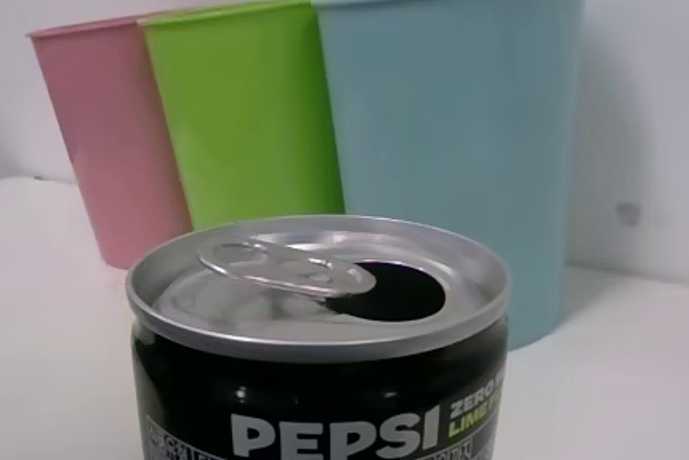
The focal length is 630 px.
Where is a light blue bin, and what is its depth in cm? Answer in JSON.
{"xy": [475, 108], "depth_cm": 34.0}
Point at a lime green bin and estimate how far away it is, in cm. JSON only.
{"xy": [247, 111], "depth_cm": 44.3}
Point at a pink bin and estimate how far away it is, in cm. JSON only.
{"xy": [103, 93], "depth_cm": 53.6}
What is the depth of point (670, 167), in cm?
43.6
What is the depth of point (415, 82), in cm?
33.9
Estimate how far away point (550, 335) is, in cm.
42.1
